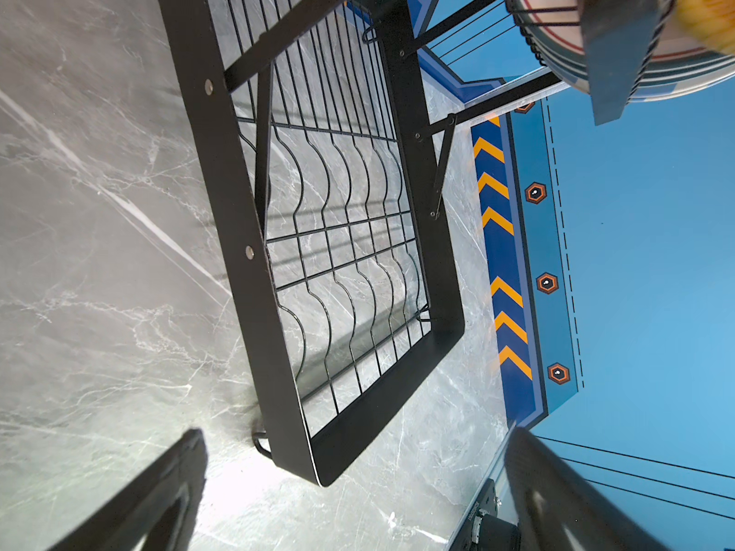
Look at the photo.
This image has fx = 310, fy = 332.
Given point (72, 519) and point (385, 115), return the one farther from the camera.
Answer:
point (385, 115)
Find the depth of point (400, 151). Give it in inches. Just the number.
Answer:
16.6
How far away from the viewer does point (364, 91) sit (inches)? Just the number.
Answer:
15.4
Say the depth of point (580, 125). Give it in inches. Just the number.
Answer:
26.1
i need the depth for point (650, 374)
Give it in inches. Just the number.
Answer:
24.9
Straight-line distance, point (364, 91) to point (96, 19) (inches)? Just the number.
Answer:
10.8
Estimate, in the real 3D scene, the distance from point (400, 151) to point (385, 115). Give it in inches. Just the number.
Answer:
2.1
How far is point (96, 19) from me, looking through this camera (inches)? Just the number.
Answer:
7.3
